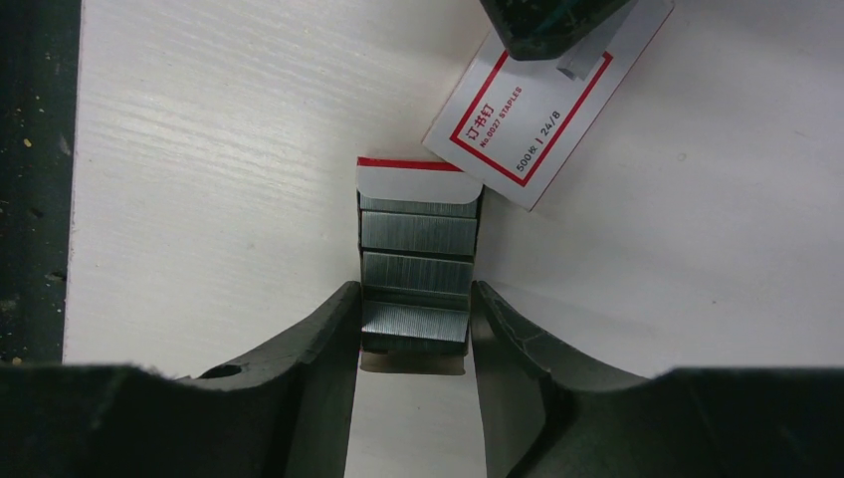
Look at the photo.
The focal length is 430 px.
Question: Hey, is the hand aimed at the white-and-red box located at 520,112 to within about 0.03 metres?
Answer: no

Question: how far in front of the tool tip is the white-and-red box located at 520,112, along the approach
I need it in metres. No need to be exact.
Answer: about 0.03 metres

